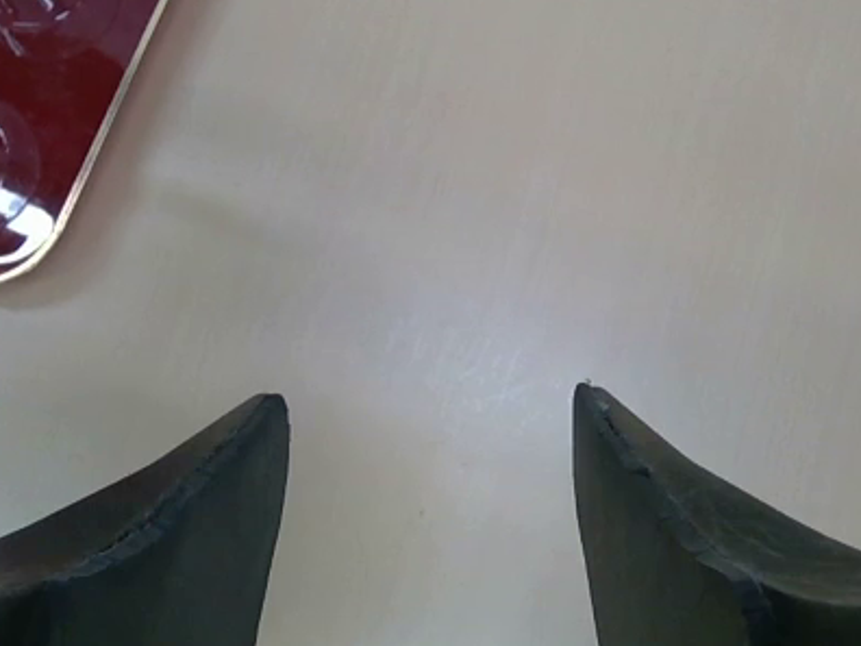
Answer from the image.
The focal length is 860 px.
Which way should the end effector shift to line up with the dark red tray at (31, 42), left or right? left
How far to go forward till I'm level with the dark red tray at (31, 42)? 18.3 cm
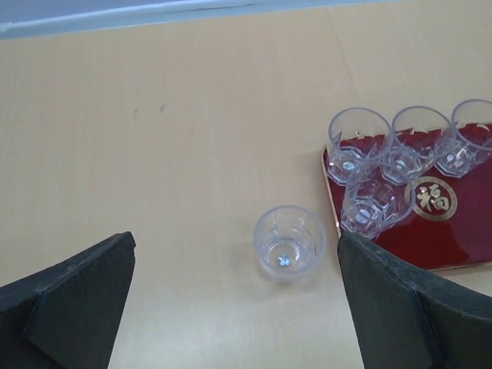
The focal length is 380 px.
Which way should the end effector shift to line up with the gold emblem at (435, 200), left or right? right
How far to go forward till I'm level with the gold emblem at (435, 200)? 18.0 cm
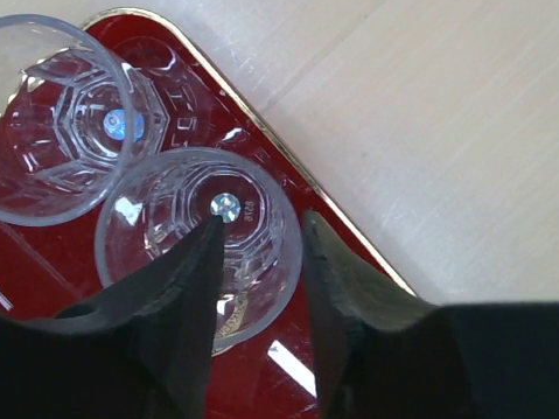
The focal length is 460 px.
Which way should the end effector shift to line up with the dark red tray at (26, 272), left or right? left
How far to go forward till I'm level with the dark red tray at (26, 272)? 1.9 cm
